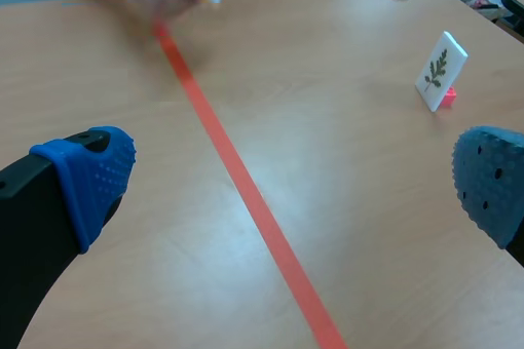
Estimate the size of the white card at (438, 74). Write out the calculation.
Physical span ≈ 8.7 cm
Edges: (425, 100), (456, 42)
Span in pixels = sqrt((456 - 425)^2 + (100 - 42)^2) = 66 px
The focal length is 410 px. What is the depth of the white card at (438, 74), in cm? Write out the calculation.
Distance = focal length * physical span / span in pixels = 410 * 8.7 / 66 = 54.0 cm
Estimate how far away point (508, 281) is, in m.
0.376
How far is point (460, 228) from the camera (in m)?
0.409
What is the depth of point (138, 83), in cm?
48.7
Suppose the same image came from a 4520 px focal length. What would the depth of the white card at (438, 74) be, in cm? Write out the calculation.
Distance = focal length * physical span / span in pixels = 4520 * 8.7 / 66 = 595.8 cm
